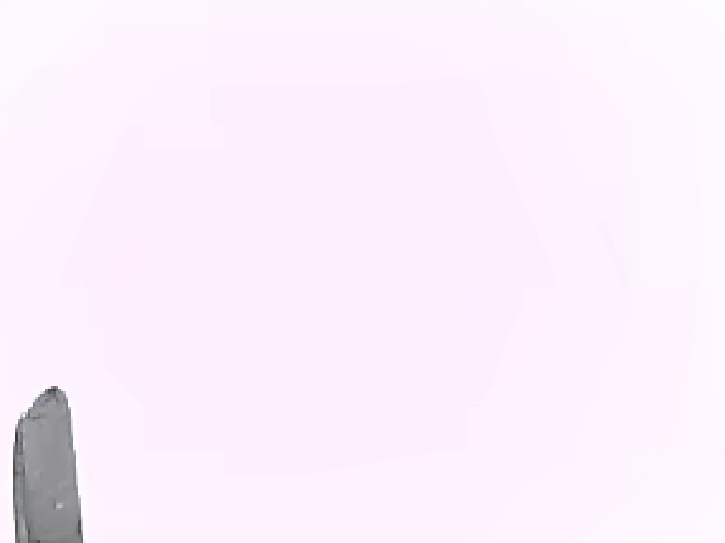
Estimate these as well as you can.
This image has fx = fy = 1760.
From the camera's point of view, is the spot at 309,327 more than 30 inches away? No.
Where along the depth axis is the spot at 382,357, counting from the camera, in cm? 30.2 centimetres.
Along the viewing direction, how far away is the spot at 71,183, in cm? 31.8 centimetres.
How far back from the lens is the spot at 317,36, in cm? 33.0 centimetres.
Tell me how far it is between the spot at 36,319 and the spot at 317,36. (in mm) 76 millimetres.
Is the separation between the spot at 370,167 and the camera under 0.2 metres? No.
